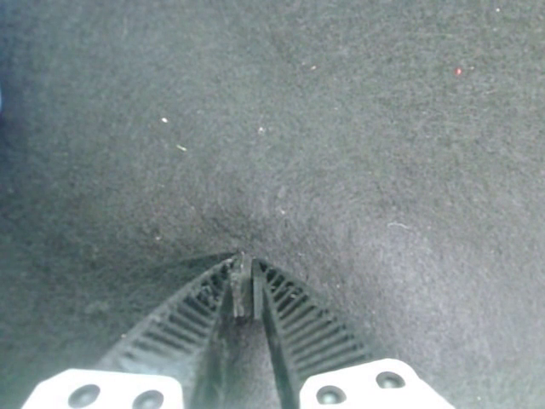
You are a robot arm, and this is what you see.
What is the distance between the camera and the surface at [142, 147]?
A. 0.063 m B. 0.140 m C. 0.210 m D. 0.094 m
B. 0.140 m
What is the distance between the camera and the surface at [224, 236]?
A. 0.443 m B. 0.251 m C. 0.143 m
C. 0.143 m
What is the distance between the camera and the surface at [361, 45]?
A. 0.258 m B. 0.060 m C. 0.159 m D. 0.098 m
C. 0.159 m
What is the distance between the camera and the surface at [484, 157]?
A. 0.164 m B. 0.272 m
A. 0.164 m
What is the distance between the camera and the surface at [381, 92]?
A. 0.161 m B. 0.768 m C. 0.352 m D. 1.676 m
A. 0.161 m
